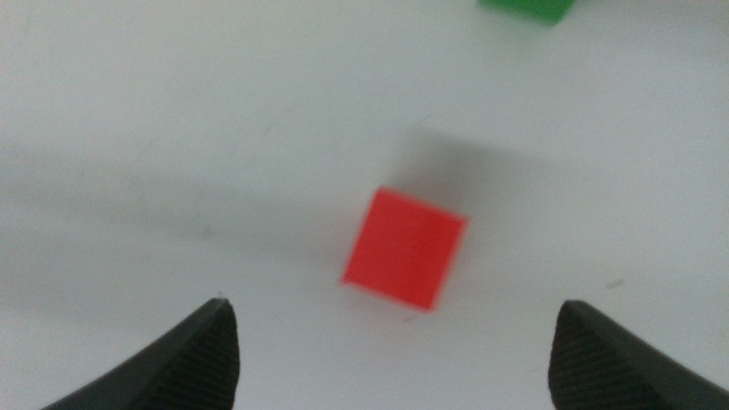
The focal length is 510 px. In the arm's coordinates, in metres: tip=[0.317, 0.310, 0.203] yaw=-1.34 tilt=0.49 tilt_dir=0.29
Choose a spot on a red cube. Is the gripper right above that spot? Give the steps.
Red cube: at (406, 246)
Where the gripper would land: (386, 300)
Gap right in the picture ~ 0.008 m
Gap up in the picture ~ 0.028 m
Picture right, in the arm's axes = (cos(yaw), sin(yaw)) = (cos(-1.34), sin(-1.34)) = (0.229, -0.973)
Picture up, in the arm's axes = (-sin(yaw), cos(yaw)) = (0.973, 0.229)
Move = gap right * picture right + gap up * picture up = 0.008 * (0.229, -0.973) + 0.028 * (0.973, 0.229) = (0.029, -0.001) m
New position = tip + move = (0.317, 0.310) + (0.029, -0.001) = (0.346, 0.309) m
Length of the move = sqrt(0.029**2 + (-0.001)**2) = 0.029 m
Lined up (within 0.02 m)? 0.029 >= 0.02, so no
